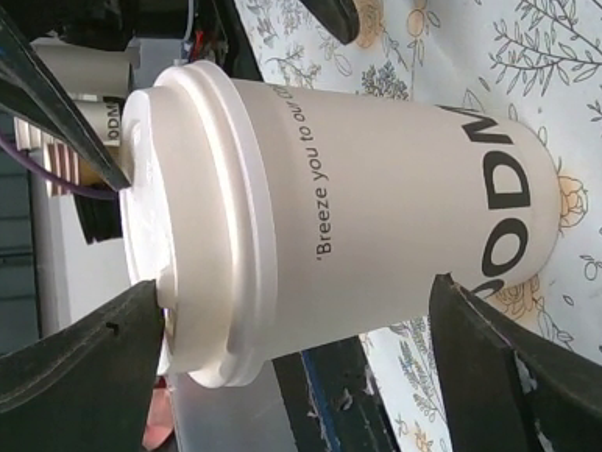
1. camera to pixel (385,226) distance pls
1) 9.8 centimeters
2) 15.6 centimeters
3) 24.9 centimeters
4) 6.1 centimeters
2
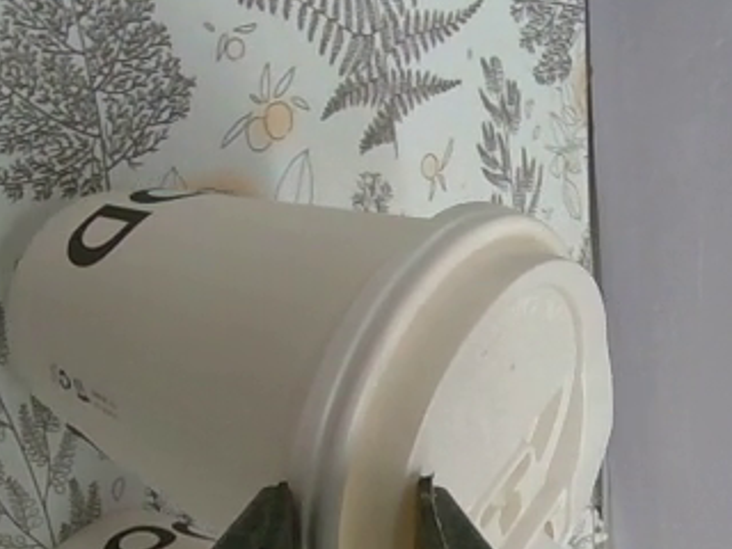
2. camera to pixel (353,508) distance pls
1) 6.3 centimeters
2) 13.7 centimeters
2
